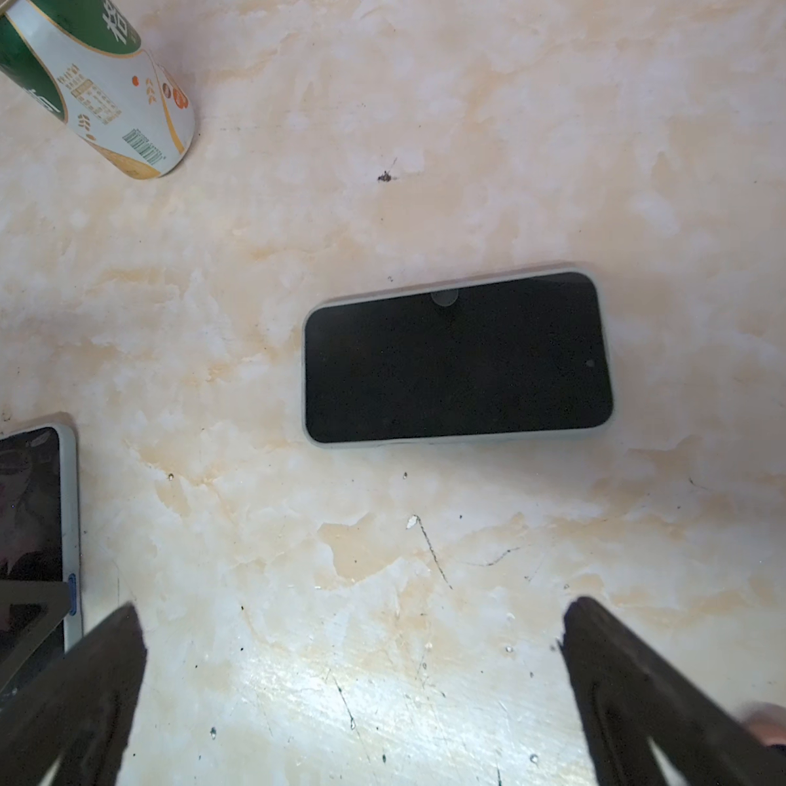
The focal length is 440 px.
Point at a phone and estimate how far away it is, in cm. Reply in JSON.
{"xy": [465, 358], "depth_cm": 21.8}
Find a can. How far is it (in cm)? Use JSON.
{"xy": [63, 47], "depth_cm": 21.4}
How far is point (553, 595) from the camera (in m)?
0.196
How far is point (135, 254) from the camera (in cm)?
30.0
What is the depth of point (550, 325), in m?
0.208
